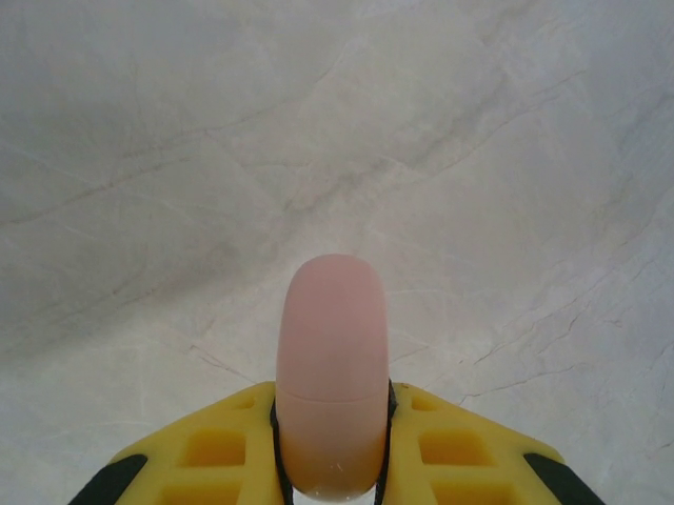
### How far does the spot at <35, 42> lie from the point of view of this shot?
About 4.9 in

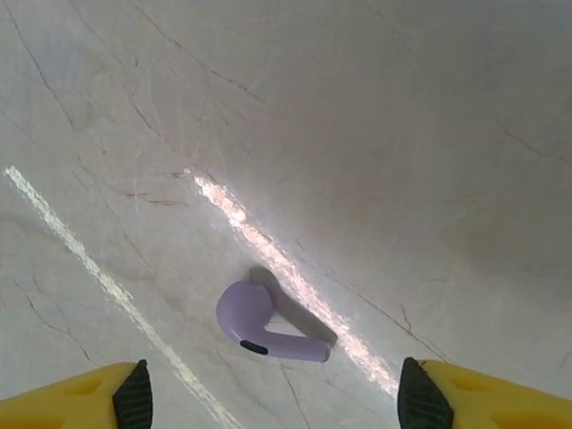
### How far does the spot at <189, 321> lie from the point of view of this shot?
About 5.9 in

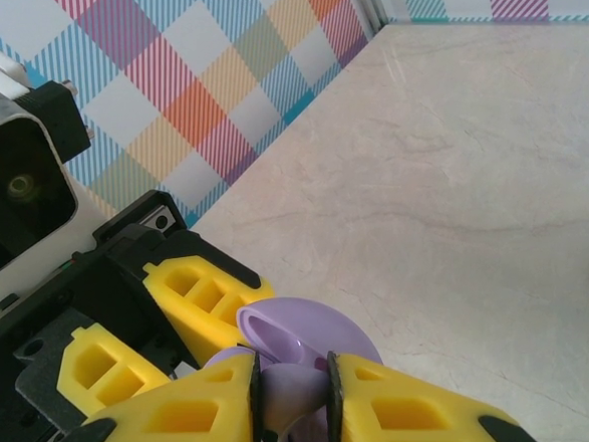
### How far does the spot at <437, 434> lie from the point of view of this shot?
About 2.3 in

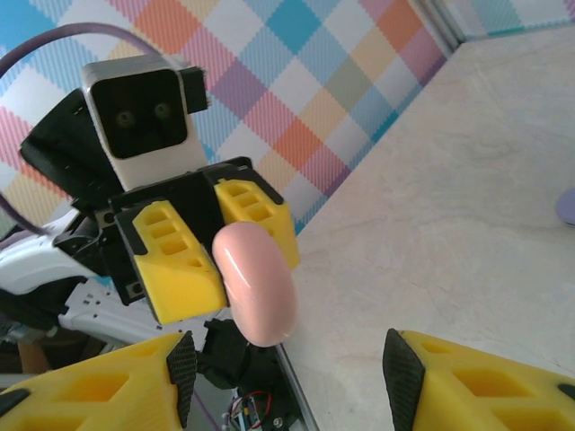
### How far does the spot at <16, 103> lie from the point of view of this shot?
About 24.6 in

